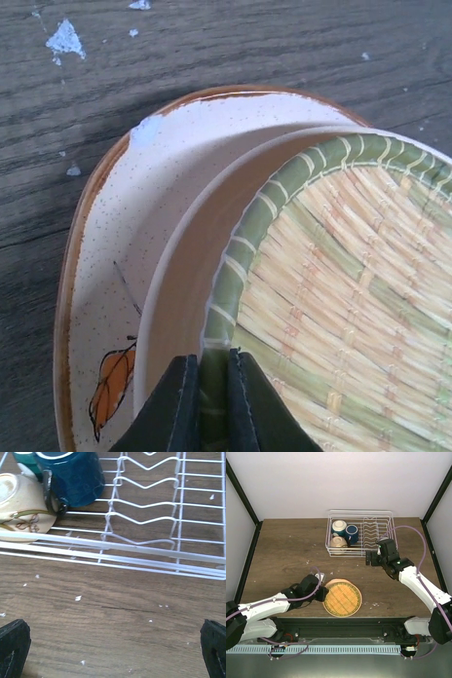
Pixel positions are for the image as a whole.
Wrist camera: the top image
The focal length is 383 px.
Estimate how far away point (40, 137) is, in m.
0.148
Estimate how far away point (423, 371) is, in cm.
16.7
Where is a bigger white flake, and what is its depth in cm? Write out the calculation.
Location: (66, 39)
Opposite edges: (56, 32), (84, 55)
Size in the image = √((84 - 56)² + (55 - 32)²) = 36 px
Real size ≈ 1.5 cm
Depth = focal length · real size / size in the image = 383 · 1.5 / 36 = 16.0 cm
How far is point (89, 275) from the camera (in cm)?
13.7
